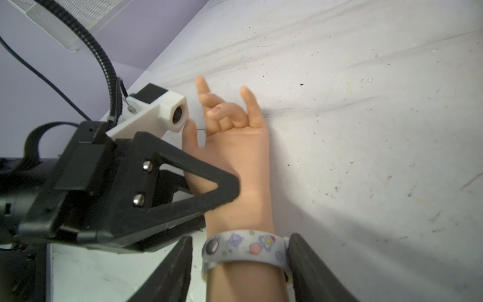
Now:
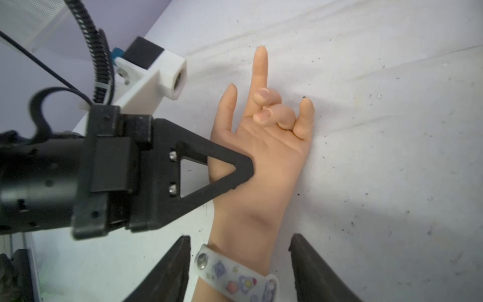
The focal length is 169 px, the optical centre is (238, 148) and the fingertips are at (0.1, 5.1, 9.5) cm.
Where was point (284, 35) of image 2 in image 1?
[288, 35]
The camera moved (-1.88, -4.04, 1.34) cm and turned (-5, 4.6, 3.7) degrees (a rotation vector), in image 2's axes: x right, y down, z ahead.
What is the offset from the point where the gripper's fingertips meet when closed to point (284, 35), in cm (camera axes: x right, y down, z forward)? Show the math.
In image 1: (288, 35)
Lens distortion: small, but non-square pixels can throw off triangulation
Depth by eye ≈ 24.1 cm
Right of the camera ≈ 6.5 cm
Down from the camera ≈ -15.0 cm
From the fingertips = (right, down, depth) − fingertips = (6.5, -15.0, 24.1) − (0.1, 5.1, 9.5) = (6.4, -20.1, 14.6) cm
Between the fingers? no
